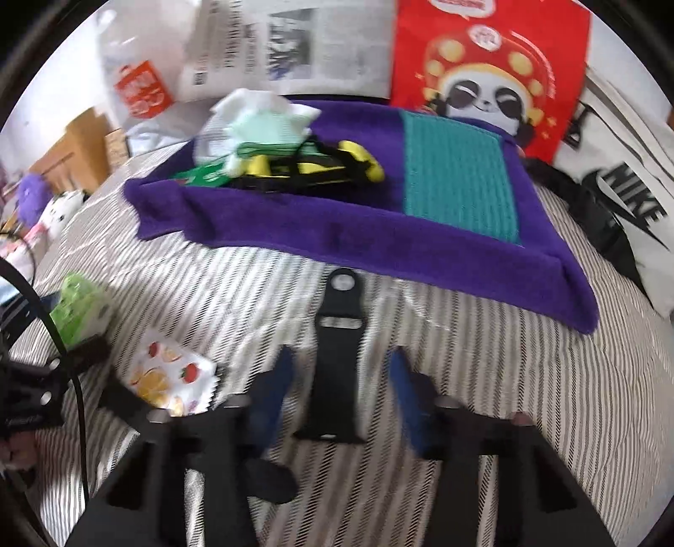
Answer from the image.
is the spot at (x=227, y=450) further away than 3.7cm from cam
Yes.

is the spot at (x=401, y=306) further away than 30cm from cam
No.

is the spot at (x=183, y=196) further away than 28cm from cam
No.

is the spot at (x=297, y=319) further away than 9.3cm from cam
Yes.

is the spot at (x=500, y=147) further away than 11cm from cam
Yes.

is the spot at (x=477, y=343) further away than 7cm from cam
Yes.

